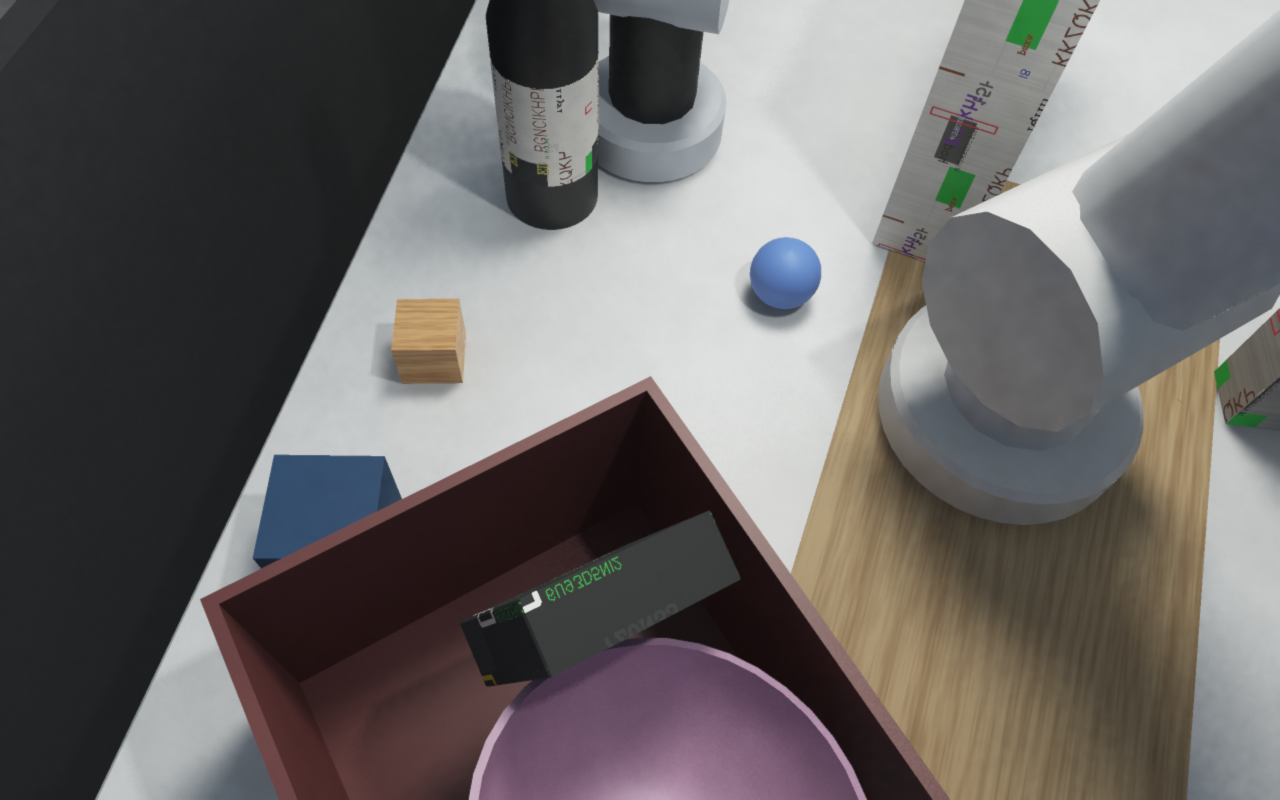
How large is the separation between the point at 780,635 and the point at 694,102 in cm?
37.1

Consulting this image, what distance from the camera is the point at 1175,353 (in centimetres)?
41.6

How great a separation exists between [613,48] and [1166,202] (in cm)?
34.8

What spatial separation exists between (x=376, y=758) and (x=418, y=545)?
11.2 centimetres

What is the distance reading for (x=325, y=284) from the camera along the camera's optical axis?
2.923 feet

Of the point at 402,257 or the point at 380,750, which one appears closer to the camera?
the point at 380,750

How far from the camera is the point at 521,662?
33.4 centimetres

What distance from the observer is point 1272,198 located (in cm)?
31.7

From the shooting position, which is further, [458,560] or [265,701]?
[458,560]

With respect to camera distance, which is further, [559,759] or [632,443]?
[632,443]

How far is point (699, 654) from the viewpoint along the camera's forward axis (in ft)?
1.224

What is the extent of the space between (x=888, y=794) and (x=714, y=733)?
7.1cm

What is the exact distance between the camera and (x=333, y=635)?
1.460 feet

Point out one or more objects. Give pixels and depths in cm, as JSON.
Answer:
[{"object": "block", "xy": [429, 341], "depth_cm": 53.3}]

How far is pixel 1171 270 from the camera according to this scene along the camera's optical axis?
1.199ft

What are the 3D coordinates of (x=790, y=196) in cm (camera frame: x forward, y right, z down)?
(64.3, 10.0, -13.5)

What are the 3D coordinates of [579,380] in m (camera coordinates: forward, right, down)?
(0.564, -0.035, -0.011)

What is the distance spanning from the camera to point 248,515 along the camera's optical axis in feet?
1.686
